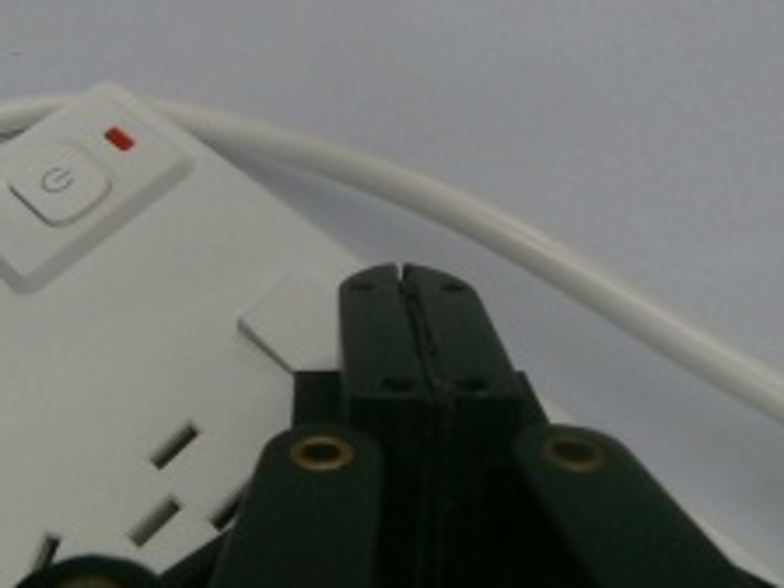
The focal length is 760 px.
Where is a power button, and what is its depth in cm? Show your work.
Pixel: (57, 180)
Endpoints: (30, 209), (82, 157)
Span in the image = √((82 − 30)² + (209 − 157)²) = 74 px
True span ≈ 1.3 cm
Distance = focal length × true span ÷ span in the image = 760 × 1.3 ÷ 74 = 13.4 cm
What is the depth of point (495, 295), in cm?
15.1
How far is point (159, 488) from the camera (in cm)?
10.6
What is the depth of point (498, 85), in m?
0.18
